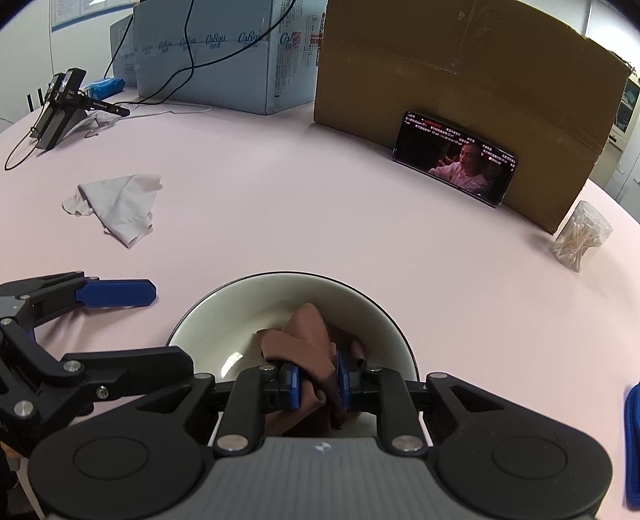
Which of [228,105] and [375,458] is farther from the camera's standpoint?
[228,105]

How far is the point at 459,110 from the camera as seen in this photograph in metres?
0.309

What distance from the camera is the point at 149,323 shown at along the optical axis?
182mm

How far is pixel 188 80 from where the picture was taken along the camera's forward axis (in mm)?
472

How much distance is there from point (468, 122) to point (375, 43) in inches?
6.55

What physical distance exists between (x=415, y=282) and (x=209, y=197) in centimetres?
21.5

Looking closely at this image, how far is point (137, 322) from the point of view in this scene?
18.1cm

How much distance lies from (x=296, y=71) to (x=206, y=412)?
0.555m

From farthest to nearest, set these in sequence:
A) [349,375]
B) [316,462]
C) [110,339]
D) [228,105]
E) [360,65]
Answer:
1. [228,105]
2. [360,65]
3. [110,339]
4. [349,375]
5. [316,462]

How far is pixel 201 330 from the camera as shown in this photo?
0.458 ft

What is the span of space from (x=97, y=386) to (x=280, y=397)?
0.065 meters

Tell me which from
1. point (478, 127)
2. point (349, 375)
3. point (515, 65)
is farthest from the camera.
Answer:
point (478, 127)

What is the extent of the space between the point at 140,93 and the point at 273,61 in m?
0.468

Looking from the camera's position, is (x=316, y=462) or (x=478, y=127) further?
(x=478, y=127)

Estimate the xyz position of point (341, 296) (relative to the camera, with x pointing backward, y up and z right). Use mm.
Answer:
(-153, -7, 11)

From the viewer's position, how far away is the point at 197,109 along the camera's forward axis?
47.8cm

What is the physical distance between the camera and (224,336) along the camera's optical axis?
0.151 m

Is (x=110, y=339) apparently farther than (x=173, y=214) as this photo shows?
No

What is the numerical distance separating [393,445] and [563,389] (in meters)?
0.234

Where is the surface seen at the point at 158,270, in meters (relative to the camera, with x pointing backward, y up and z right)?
(-0.214, 0.010, -0.130)

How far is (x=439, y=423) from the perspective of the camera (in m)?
0.074

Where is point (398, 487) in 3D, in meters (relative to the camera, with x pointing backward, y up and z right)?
(-0.043, -0.036, 0.014)

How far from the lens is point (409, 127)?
1.143 feet
